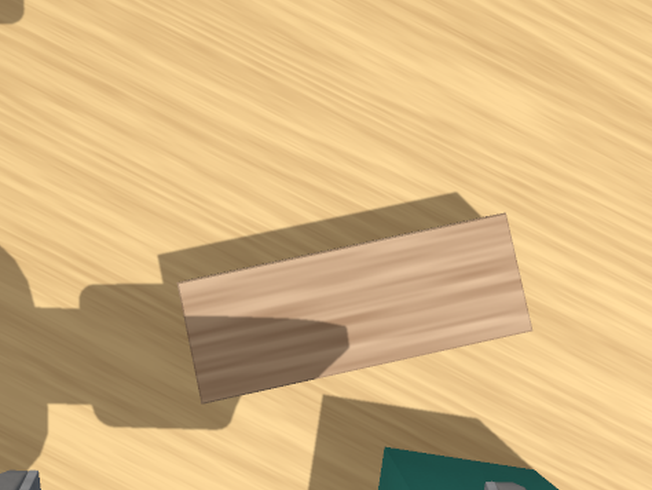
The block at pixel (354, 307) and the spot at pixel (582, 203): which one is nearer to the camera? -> block at pixel (354, 307)
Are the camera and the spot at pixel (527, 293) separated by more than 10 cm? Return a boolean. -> true
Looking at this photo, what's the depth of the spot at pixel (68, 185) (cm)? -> 16.8
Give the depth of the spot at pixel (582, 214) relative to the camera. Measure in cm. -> 17.9
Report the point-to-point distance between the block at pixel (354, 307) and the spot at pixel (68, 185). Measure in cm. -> 8.2
